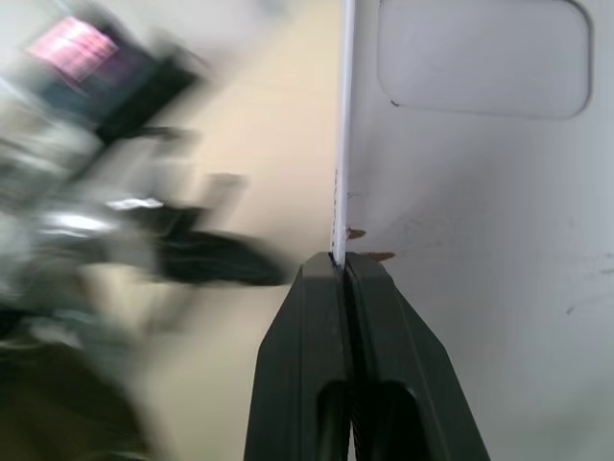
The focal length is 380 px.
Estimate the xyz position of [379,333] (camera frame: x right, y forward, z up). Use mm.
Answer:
(14, 66, -18)

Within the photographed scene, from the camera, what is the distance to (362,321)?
2.68 inches

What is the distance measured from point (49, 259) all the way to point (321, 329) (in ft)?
0.891

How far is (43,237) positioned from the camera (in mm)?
274

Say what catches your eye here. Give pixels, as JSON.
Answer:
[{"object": "lid", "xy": [479, 192]}]

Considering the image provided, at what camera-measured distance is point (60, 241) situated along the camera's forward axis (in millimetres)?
258

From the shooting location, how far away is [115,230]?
25.5cm

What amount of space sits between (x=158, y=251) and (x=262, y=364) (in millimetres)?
216

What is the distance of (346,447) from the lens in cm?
6.4

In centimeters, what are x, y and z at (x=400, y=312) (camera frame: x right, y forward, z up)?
(1.8, 7.0, -1.5)

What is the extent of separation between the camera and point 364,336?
6.6 cm

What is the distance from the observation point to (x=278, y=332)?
0.222 ft

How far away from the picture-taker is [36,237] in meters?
0.284
